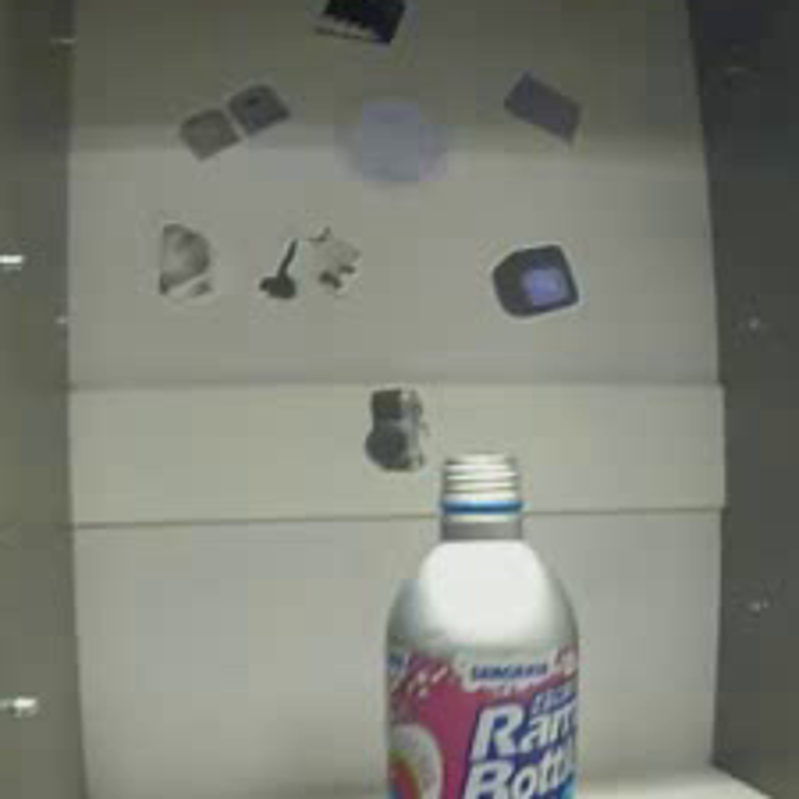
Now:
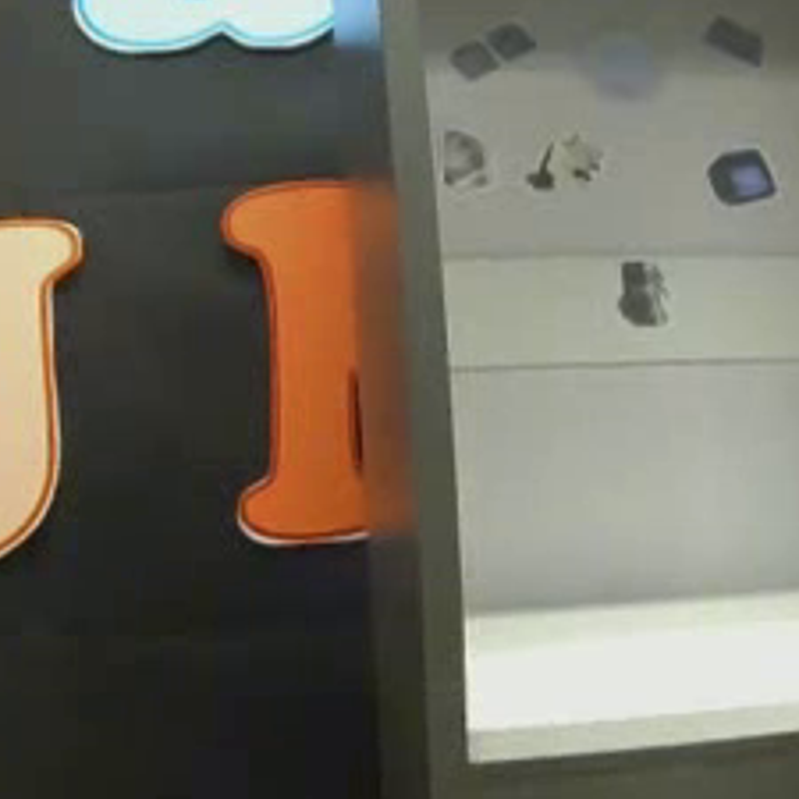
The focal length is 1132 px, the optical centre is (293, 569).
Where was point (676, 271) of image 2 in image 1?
[441, 401]
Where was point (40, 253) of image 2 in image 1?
out of view
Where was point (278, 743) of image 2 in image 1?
out of view
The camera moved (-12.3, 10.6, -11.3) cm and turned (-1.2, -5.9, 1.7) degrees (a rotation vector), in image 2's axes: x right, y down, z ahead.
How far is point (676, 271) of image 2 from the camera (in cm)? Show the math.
Match in image 1: (441, 401)
Lens distortion: too large to triangulate
Estimated depth ~ 71.7 cm
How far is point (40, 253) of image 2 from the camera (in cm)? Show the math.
Match in image 1: out of view, so can't triangulate
Estimated depth ~ 91.4 cm
